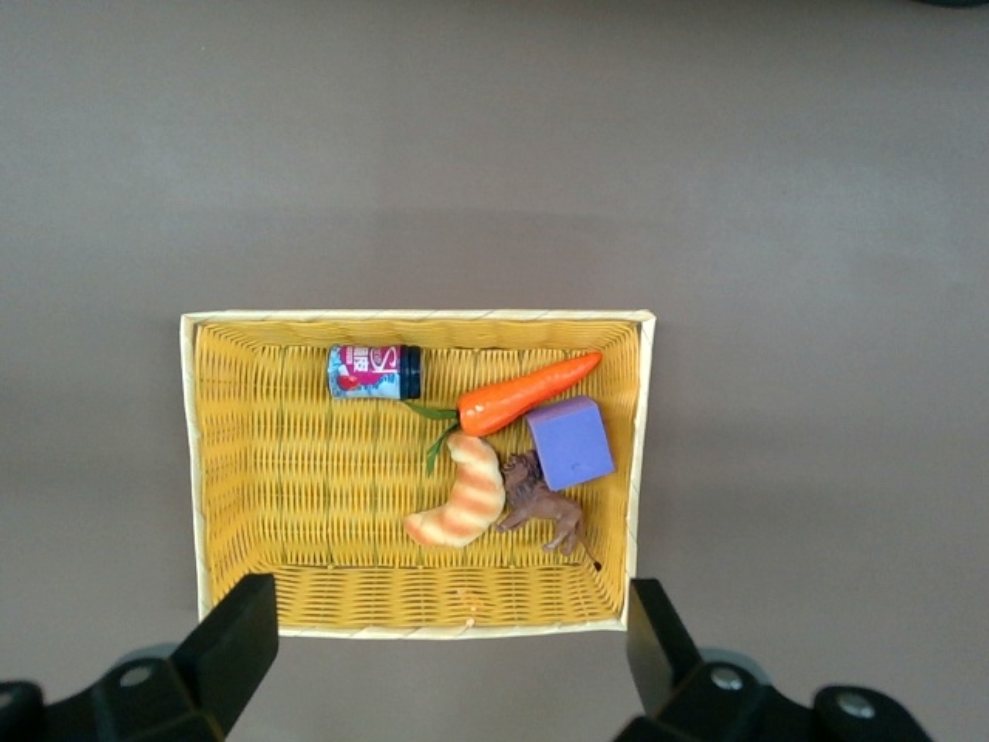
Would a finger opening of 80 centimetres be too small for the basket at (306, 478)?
No
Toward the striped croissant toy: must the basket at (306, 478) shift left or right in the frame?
Right
